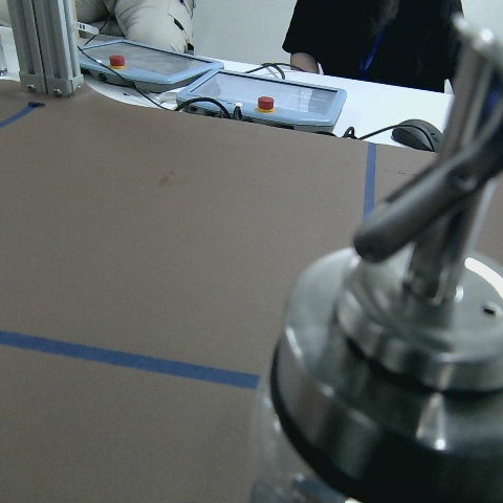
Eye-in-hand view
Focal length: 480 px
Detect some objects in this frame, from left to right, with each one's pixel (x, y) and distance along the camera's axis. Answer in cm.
aluminum profile post: [44, 34]; 55.3 cm
tablet with red button: [146, 67]; 100.9 cm
tablet with red button: [264, 100]; 86.2 cm
clear plastic container: [279, 475]; 10.1 cm
black computer mouse: [421, 135]; 87.6 cm

